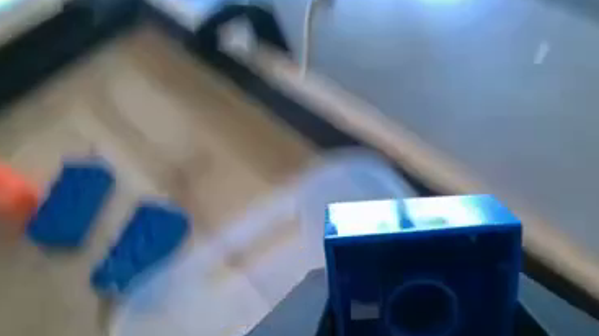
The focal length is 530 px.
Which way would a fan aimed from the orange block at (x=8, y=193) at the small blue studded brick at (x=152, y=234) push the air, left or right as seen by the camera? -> right
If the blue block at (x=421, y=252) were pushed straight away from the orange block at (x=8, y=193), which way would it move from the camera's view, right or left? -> right
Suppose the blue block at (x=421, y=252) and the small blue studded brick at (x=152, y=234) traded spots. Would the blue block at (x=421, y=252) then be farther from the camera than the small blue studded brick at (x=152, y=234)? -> yes
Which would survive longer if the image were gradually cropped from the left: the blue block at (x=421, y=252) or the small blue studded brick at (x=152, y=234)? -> the blue block
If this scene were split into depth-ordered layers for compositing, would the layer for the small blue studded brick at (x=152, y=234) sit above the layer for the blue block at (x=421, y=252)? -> no
